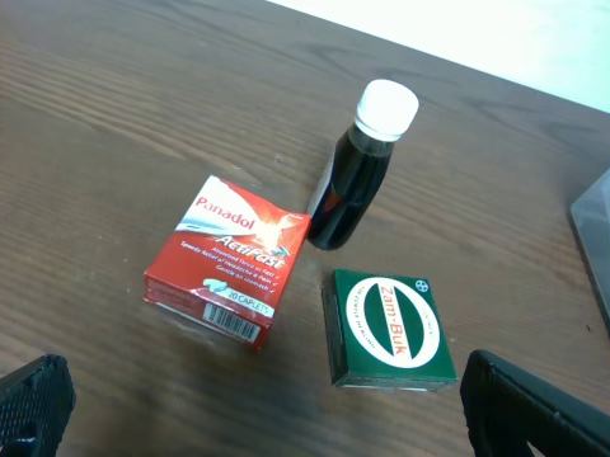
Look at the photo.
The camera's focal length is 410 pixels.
Question: How far away from the viewer does the dark bottle at (353, 173) sit?
1: 0.241 m
2: 0.055 m
3: 0.504 m
4: 0.116 m
Answer: 1

Question: How far away from the viewer does the red box at (219, 272) sit?
1: 0.735 m
2: 1.335 m
3: 0.223 m
4: 0.405 m
Answer: 3

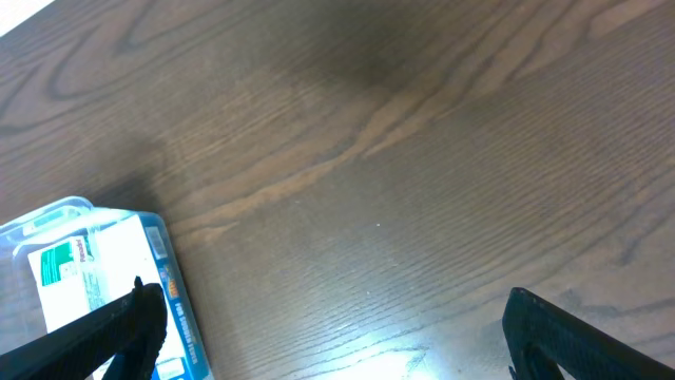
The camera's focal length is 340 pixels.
Question: How far away from the viewer does the container at (78, 247) sit?
1: 0.101 m
2: 0.545 m
3: 0.178 m
4: 0.311 m
Answer: 4

